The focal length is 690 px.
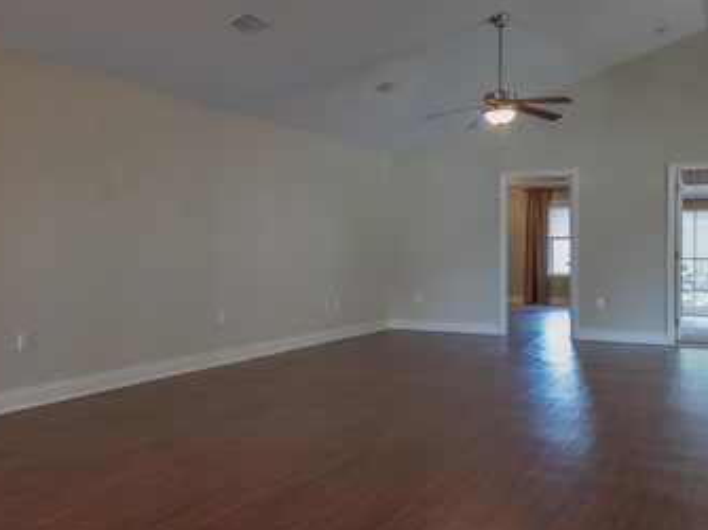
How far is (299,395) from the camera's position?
5.55m

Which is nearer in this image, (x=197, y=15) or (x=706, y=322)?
(x=197, y=15)

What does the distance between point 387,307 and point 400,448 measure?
6.10m

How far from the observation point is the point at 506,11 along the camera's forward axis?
6180 mm

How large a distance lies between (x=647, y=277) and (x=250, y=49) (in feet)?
19.0

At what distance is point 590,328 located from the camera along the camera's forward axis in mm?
9086

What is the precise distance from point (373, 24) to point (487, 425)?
10.8 ft

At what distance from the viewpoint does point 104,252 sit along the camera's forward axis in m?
5.49

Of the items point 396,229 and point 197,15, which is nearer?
point 197,15

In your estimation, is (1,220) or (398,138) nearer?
(1,220)

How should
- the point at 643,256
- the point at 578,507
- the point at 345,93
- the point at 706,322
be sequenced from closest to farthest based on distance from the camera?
the point at 578,507, the point at 345,93, the point at 643,256, the point at 706,322

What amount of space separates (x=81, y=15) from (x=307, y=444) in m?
3.19

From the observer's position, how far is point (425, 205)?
9962 mm

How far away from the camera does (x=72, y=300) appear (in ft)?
17.2

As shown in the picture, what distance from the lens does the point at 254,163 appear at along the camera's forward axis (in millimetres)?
7318

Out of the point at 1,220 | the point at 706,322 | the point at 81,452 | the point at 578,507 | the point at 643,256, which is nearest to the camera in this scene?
the point at 578,507

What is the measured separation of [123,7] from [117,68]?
0.95 meters

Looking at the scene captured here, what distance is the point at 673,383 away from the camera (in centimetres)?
624

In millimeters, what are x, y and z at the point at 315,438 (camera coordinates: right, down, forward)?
(-247, 1076, 4326)

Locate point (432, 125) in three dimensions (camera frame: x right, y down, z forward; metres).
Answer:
(1.02, -1.87, 9.24)

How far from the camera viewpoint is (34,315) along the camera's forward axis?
4939mm

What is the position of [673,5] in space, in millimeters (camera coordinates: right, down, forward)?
(3182, -2615, 7091)

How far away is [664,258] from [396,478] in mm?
6303
